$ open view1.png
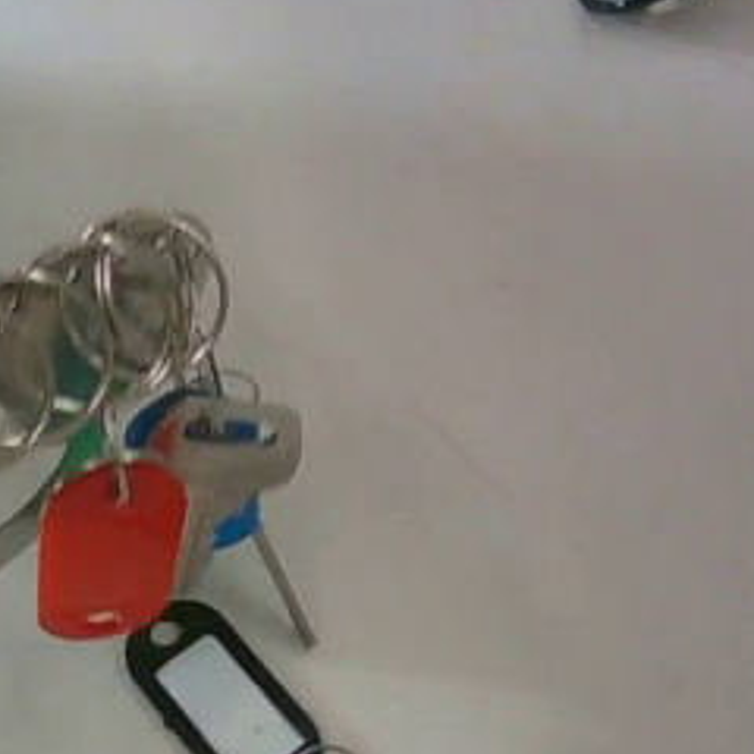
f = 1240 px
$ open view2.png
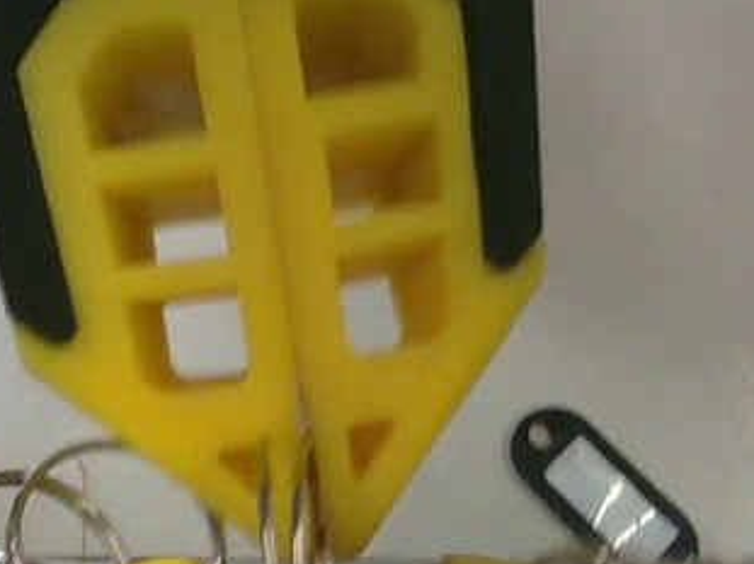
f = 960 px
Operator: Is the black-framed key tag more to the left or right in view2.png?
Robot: right
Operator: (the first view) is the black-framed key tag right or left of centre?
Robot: left
